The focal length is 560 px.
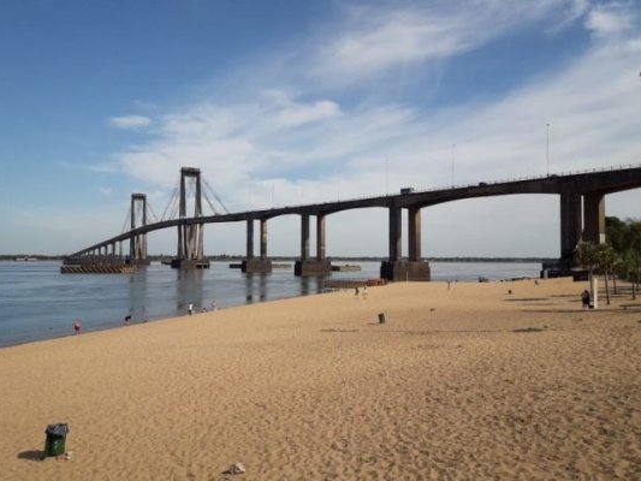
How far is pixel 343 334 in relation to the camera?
20.8 metres

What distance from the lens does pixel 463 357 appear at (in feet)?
45.6

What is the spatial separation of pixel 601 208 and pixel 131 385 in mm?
64389

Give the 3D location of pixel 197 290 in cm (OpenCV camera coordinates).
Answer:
(-1493, 609, 6754)

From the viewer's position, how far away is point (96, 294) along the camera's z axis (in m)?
64.0

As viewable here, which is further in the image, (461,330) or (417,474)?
(461,330)

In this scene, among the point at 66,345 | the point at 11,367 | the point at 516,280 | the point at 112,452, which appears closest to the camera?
the point at 112,452

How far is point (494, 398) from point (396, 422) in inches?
76.7

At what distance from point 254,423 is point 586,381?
6025 mm

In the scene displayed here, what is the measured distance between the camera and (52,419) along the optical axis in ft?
35.9

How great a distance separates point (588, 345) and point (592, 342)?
0.66 meters

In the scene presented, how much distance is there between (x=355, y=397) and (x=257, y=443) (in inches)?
108

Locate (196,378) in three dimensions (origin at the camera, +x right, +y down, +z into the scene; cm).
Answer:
(-310, 344, 1387)

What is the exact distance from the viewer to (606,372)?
10.7m

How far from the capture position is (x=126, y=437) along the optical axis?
9489 mm

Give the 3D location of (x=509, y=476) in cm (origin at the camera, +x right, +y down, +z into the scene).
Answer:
(220, 276, 650)

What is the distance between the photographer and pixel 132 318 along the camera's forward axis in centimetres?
3653

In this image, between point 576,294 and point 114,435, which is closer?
point 114,435

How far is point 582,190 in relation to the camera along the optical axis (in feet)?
207

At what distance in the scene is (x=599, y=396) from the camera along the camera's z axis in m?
9.05

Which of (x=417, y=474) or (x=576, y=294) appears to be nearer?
(x=417, y=474)

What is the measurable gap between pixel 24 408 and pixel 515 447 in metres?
10.1

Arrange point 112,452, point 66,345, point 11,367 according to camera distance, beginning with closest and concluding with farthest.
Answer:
point 112,452 < point 11,367 < point 66,345
